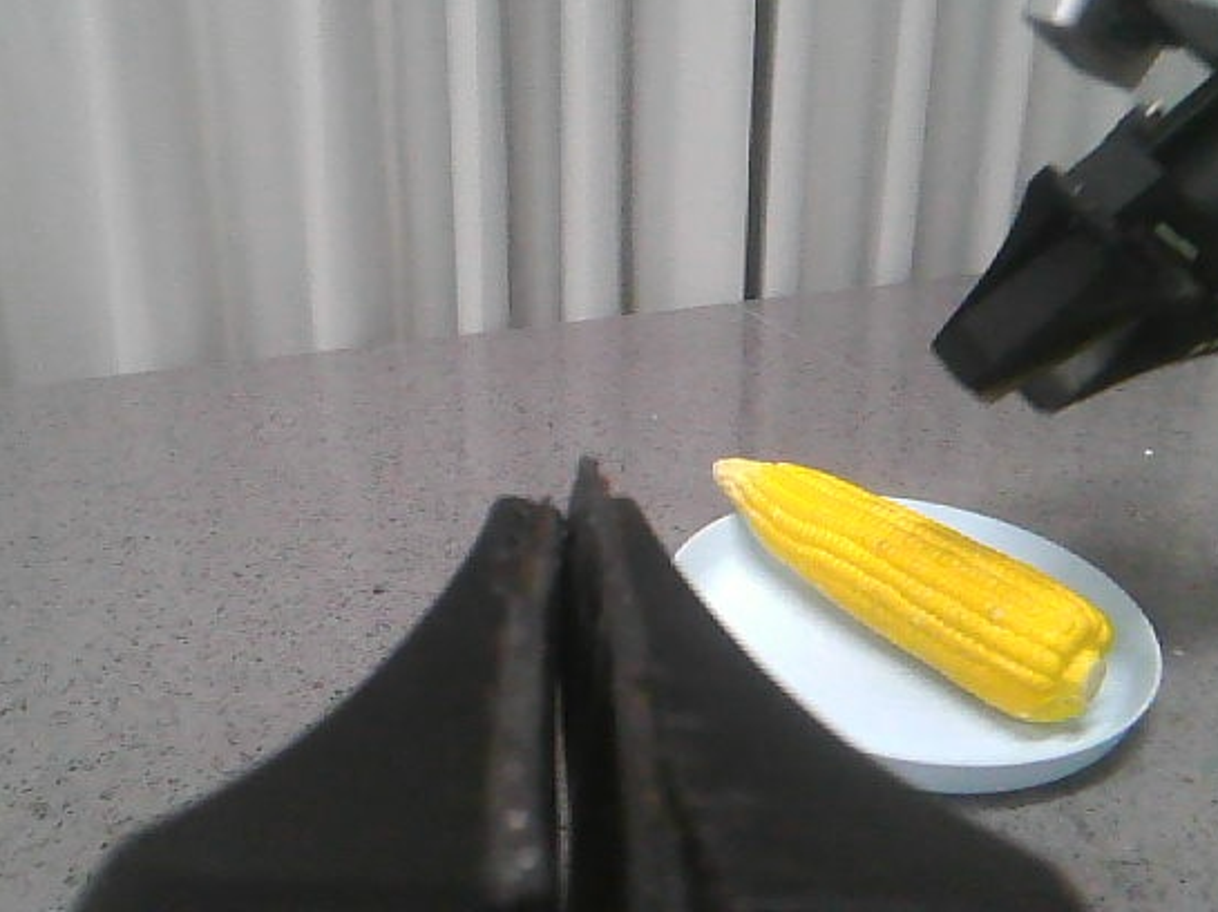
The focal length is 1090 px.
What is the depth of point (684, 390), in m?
0.712
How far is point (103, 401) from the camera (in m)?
0.707
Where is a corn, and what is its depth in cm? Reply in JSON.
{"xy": [1022, 642], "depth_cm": 37.5}
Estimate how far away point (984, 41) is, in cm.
92.0
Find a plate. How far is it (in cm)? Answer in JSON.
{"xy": [888, 705], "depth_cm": 39.9}
